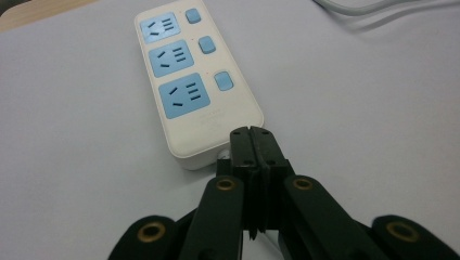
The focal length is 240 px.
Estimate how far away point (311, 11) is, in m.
0.255
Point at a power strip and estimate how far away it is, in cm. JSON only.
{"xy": [206, 104], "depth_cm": 17.5}
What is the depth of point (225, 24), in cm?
25.7
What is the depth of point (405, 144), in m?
0.180
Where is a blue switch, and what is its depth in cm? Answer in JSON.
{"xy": [222, 78], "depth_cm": 18.5}
